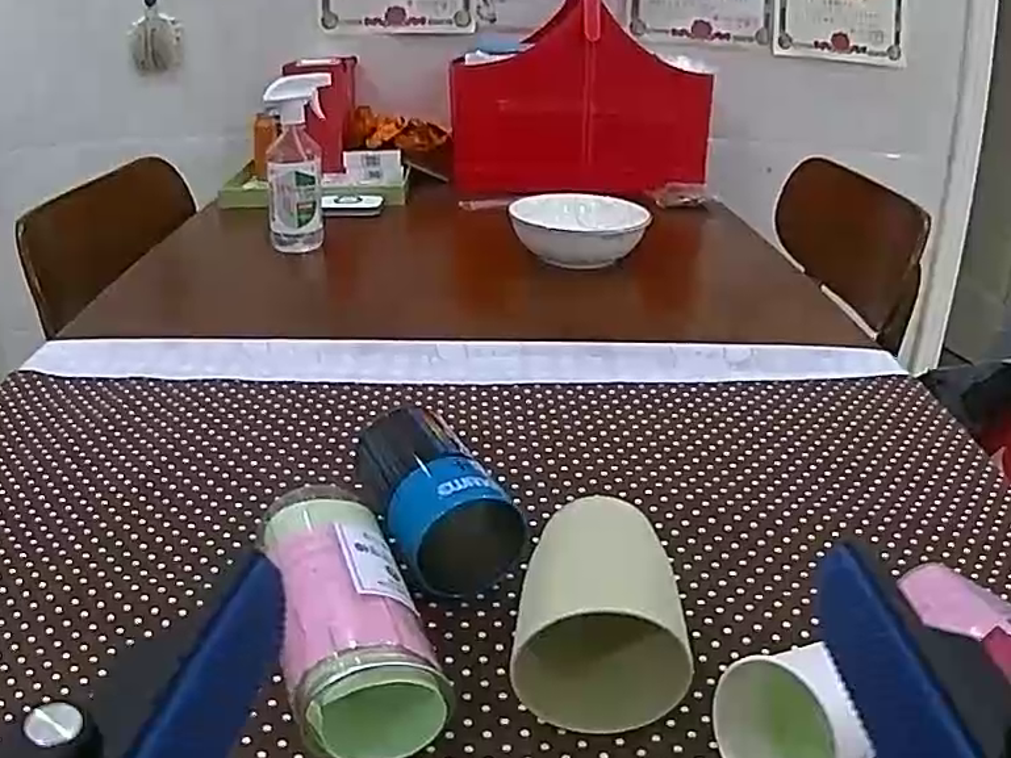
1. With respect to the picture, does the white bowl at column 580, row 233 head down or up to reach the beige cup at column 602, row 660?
down
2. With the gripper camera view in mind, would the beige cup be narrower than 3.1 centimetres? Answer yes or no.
no
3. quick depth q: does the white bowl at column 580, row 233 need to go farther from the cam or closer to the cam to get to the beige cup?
closer
